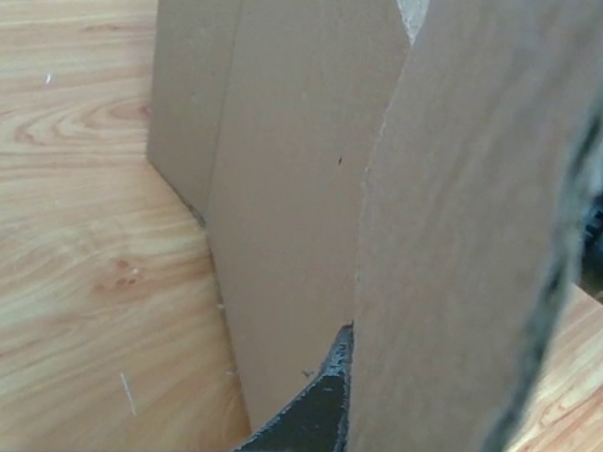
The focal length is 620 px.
depth from camera for the surface at [165, 418]
Round it.
Answer:
32 centimetres.
Between the surface at [239, 266] and the surface at [55, 441], how far is it? Round it.
Answer:
12 centimetres.
How far off is the surface at [22, 424] from whoever took this picture? Round it.
Answer:
30 centimetres.
I'd like the distance from the camera to the surface at [508, 408]. Round it.
Answer:
4 centimetres.
quick q: the surface at [230, 237] under 10 centimetres from the cam? Return a boolean.
Answer:
False
Estimate the camera's range to the surface at [119, 379]. Round it.
Answer:
32 centimetres.
Camera-to-surface at [55, 441] range? Round it.
Answer:
30 centimetres.
